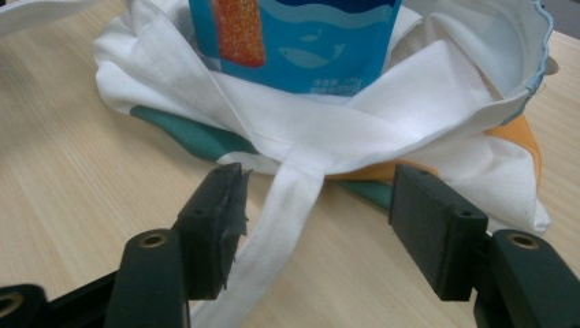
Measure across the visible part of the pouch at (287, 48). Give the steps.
Real size ≈ 13.6 cm
Edges: (199, 48), (386, 48)
Size in pixels = 386 − 199 = 187 px
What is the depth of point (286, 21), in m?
0.17
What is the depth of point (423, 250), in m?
0.08
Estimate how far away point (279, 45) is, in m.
0.19
